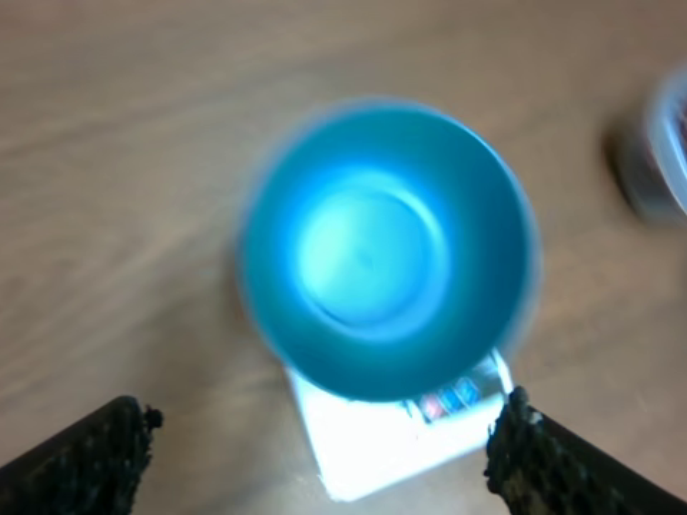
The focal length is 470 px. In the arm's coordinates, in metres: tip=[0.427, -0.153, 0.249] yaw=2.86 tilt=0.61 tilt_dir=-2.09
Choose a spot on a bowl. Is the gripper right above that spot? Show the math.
Bowl: at (391, 255)
Spot straight below the gripper: (272, 349)
Gap right in the picture ≈ 0.079 m
Gap up in the picture ≈ 0.066 m
Picture right, in the arm's axes = (cos(yaw), sin(yaw)) = (cos(2.86), sin(2.86)) = (-0.961, 0.278)
Picture up, in the arm's axes = (-sin(yaw), cos(yaw)) = (-0.278, -0.961)
Move = gap right * picture right + gap up * picture up = 0.079 * (-0.961, 0.278) + 0.066 * (-0.278, -0.961) = (-0.094, -0.041) m
Goal = tip + move = (0.427, -0.153) + (-0.094, -0.041) = (0.333, -0.194) m
Length of the move = sqrt((-0.094)^2 + (-0.041)^2) = 0.103 m
Lined up (within 0.02 m)? 0.103 >= 0.02, so no
